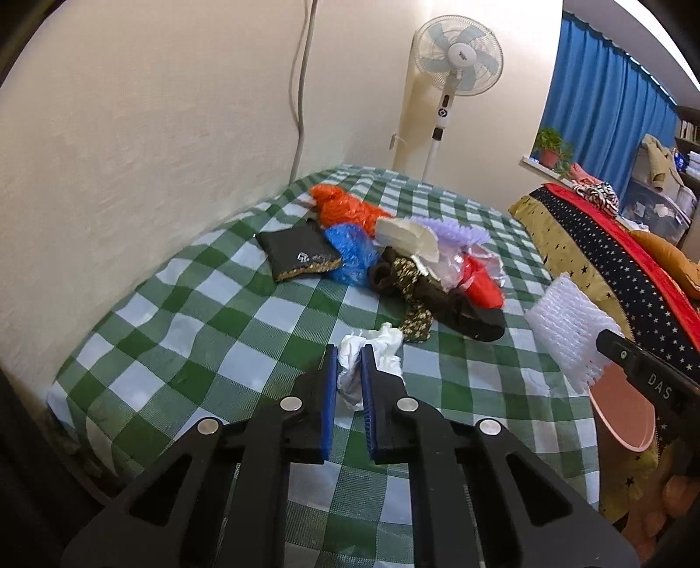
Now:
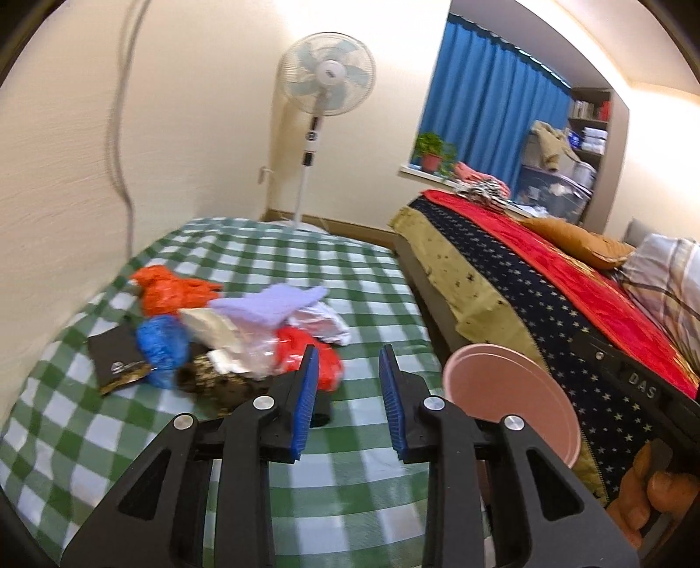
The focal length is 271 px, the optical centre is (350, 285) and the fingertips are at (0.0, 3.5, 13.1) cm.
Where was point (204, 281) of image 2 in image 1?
[378, 209]
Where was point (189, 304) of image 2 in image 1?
[371, 222]
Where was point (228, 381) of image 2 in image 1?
[425, 283]
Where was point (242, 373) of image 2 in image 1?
[436, 280]
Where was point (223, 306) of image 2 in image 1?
[424, 222]
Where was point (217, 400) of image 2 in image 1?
[411, 298]
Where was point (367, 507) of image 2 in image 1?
[526, 416]
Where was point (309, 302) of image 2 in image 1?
[481, 241]
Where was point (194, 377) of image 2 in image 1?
[396, 273]
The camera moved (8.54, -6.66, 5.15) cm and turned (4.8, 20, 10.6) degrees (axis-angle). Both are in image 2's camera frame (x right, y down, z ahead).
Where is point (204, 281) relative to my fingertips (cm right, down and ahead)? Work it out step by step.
Same point in image 1: (378, 209)
Lens distortion: too large to triangulate
Depth ~ 31.6 cm
Right of the camera ~ -19.1 cm
Down from the camera ~ -0.5 cm
Offset = (right, down, depth) - fingertips = (-19.1, -0.5, 31.6) - (0.0, 3.5, 13.1) = (-19.1, -4.0, 18.5) cm
Would closing now pinch that exact spot? no
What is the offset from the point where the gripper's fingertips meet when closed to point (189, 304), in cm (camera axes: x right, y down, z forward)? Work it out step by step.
Same point in image 1: (371, 222)
Lens distortion: too large to triangulate
Depth ~ 27.0 cm
Right of the camera ~ -18.5 cm
Down from the camera ~ 2.2 cm
Offset = (right, down, depth) - fingertips = (-18.5, 2.2, 27.0) - (0.0, 3.5, 13.1) = (-18.5, -1.3, 13.9) cm
Would closing now pinch that exact spot? no
